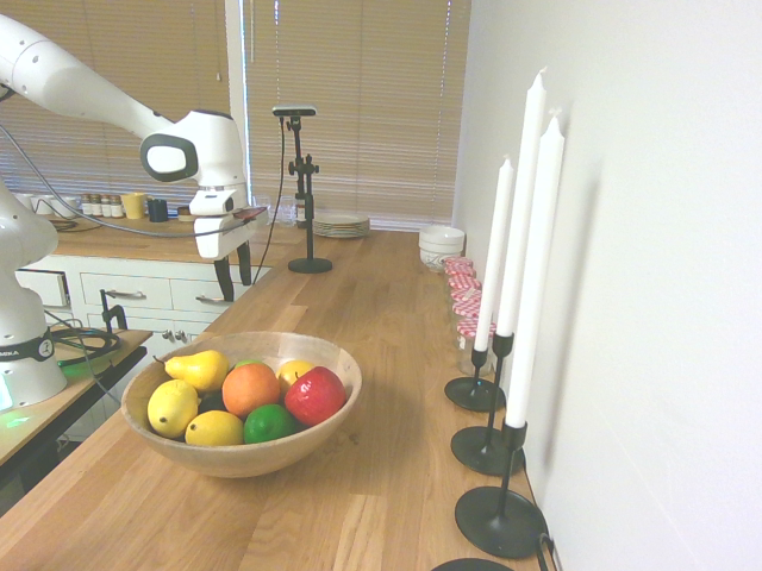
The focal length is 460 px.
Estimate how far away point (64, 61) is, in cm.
78.2
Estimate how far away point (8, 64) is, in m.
0.76
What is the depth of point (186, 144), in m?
0.80
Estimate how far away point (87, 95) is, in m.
0.82
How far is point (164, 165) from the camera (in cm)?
80.9
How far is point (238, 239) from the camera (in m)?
0.90
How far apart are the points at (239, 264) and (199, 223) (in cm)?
17.6
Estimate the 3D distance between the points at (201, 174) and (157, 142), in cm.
8.5
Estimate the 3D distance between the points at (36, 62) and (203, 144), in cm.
28.8
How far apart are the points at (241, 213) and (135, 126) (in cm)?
27.7
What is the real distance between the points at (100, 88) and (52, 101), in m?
0.08
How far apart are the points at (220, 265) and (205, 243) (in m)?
0.07
